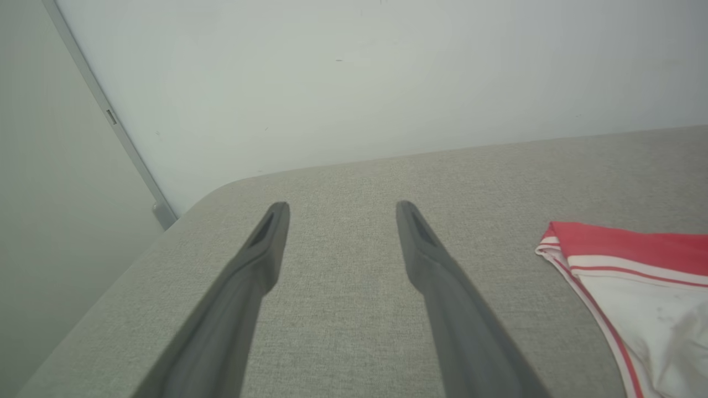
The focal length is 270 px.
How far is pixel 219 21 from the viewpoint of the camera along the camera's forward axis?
55.4 centimetres

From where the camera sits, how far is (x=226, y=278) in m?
0.071

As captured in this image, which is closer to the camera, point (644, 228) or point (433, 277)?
point (433, 277)

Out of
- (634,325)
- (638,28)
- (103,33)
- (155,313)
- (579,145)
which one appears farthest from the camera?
(103,33)

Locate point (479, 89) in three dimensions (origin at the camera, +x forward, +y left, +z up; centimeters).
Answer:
(55.6, -26.0, 21.1)

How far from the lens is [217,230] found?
371 millimetres

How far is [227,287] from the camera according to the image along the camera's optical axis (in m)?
0.069

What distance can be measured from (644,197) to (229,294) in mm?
383

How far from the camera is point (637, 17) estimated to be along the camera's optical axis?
0.458 meters

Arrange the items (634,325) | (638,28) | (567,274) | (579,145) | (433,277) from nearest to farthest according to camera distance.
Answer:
(433,277), (634,325), (567,274), (579,145), (638,28)

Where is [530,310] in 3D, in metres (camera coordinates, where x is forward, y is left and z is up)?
(0.195, -0.130, -0.089)

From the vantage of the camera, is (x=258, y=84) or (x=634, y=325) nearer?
(x=634, y=325)

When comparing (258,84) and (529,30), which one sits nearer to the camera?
(529,30)

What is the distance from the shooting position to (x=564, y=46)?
0.499m

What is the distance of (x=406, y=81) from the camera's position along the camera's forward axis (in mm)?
567

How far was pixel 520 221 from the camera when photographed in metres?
0.268

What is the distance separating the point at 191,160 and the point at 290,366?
0.718 metres

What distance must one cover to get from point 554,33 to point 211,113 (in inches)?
29.93

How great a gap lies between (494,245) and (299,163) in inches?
21.31

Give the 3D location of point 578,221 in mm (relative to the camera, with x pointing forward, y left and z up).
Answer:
(253, -216, -30)

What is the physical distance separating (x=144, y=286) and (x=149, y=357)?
0.114m

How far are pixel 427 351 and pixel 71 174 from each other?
818mm

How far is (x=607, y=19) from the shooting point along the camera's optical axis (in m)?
0.468
